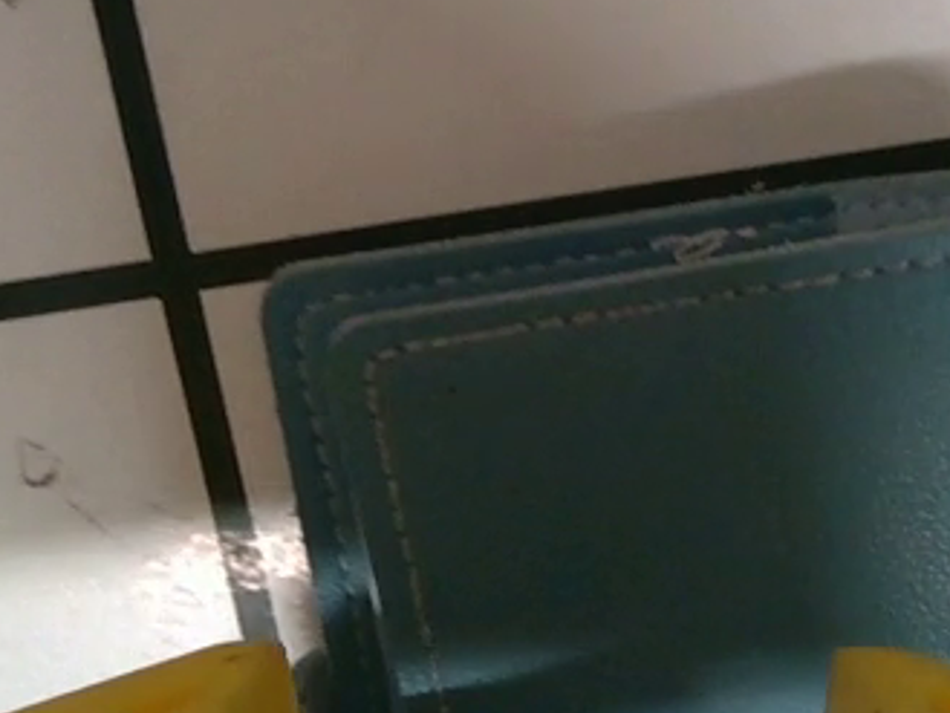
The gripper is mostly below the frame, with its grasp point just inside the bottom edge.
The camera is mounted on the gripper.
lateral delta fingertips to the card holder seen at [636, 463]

Right 7 mm.

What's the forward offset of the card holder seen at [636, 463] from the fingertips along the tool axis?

14 mm.

